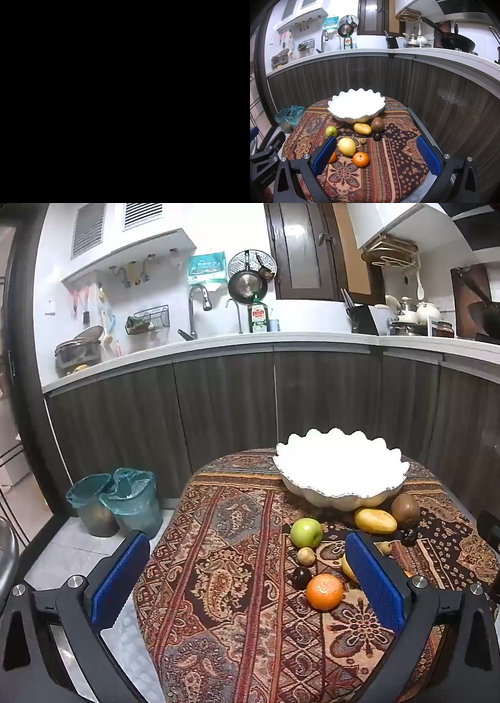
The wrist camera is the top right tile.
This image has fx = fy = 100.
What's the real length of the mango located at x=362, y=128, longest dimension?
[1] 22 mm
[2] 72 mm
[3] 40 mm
[2] 72 mm
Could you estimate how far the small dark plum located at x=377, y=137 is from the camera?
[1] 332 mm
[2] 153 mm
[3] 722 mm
[1] 332 mm
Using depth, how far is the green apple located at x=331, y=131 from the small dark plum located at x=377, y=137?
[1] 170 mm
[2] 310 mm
[1] 170 mm
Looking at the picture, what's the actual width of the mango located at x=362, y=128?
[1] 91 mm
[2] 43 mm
[2] 43 mm
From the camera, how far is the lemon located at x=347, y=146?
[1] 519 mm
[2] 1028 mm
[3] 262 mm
[3] 262 mm
